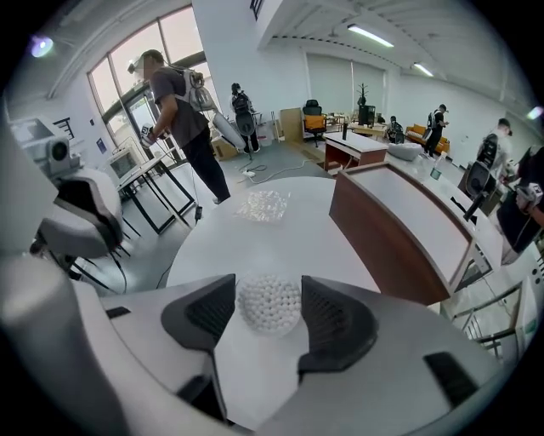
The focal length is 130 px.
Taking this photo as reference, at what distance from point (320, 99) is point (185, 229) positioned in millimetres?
4616

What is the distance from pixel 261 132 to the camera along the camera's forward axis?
278.8 cm

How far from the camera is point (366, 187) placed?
5.89 inches

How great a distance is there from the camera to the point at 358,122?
127.97 inches

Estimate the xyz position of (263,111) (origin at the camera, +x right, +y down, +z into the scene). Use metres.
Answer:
(-0.162, -2.680, 2.816)

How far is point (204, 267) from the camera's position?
20.9 centimetres

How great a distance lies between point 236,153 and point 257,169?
1.13 meters

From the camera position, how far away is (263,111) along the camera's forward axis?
2.83 metres

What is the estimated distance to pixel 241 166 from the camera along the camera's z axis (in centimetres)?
230.0

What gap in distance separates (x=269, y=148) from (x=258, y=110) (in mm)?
1190

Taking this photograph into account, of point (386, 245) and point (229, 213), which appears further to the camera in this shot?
point (229, 213)

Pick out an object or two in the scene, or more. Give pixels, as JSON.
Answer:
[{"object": "small round cotton swab container", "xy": [269, 304]}]

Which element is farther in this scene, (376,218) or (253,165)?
(253,165)

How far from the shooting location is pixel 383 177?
0.542 ft

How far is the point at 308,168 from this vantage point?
6.040ft

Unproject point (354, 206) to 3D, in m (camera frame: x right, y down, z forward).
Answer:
(0.123, -0.011, 0.165)

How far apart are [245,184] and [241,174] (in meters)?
0.34

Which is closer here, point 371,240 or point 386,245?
point 386,245
